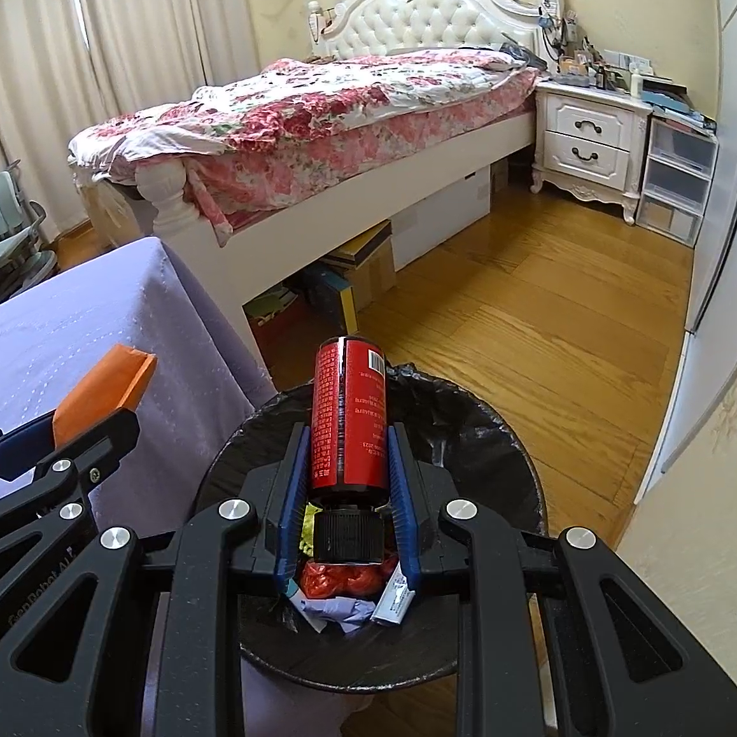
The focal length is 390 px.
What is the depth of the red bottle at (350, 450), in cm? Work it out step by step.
Real size: about 2.1 cm
Edges: (311, 450), (386, 450)
Apparent size = 386 - 311 = 75 px
Distance from the camera = focal length * real size / apparent size = 390 * 2.1 / 75 = 10.9 cm
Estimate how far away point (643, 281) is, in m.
1.09
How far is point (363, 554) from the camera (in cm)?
9.3
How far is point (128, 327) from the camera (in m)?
0.26
